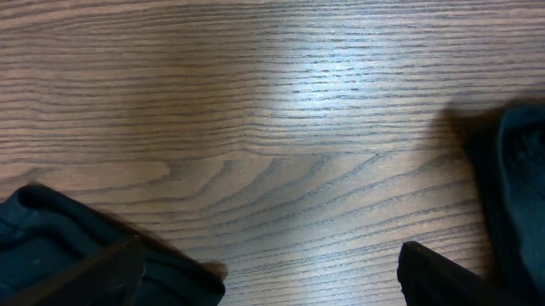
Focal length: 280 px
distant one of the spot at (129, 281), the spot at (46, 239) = spot at (46, 239)
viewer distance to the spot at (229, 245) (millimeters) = 188
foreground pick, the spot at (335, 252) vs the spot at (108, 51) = spot at (108, 51)
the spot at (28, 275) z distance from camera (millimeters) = 179
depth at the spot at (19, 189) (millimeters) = 166
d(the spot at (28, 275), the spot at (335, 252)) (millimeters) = 203
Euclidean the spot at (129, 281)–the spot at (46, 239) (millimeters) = 128
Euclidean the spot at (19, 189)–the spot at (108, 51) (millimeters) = 101
